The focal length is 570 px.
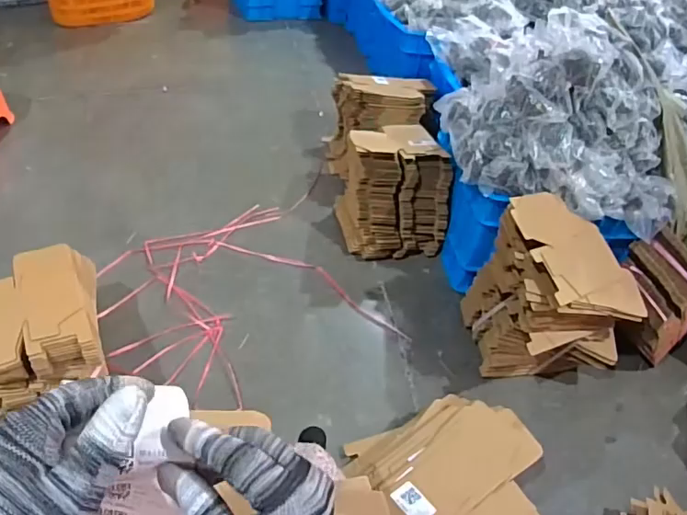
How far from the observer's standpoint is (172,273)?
1.25 m

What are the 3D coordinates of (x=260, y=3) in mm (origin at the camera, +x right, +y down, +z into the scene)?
(-305, -1079, 2238)

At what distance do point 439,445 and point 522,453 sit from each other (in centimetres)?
14.9

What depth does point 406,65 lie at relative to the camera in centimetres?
182.1

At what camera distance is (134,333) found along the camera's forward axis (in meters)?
1.13

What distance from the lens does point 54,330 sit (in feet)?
2.79

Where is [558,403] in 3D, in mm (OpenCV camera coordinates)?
(490, 310, 1171)

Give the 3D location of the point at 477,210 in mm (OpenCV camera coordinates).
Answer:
(299, -101, 1226)

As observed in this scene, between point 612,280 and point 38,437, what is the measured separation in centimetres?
108.7

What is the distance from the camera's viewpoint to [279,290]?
1.27 metres

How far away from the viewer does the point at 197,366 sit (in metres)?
1.10

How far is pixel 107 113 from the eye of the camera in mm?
1705

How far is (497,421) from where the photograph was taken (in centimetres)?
94.8

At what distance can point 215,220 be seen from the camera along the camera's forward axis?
141.5 cm
